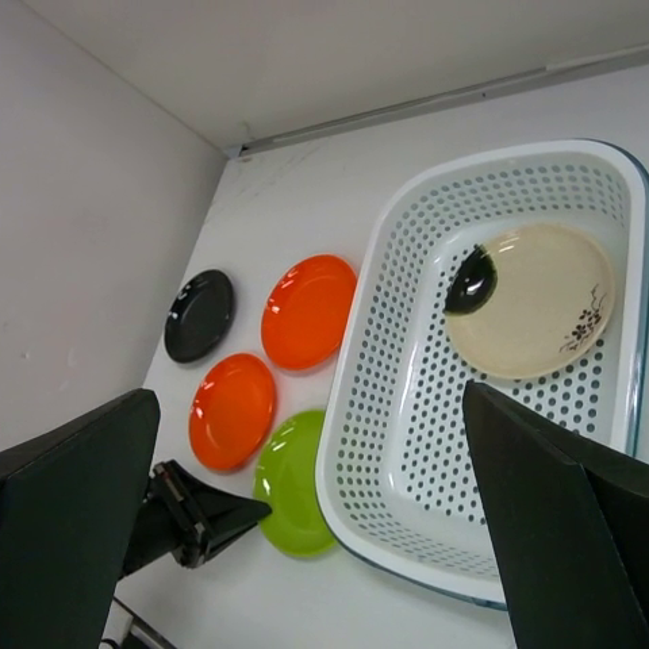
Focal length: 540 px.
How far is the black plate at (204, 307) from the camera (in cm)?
81.0
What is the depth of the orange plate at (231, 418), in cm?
66.9
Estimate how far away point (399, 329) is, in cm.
54.3
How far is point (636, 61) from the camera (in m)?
0.520
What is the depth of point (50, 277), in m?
0.781
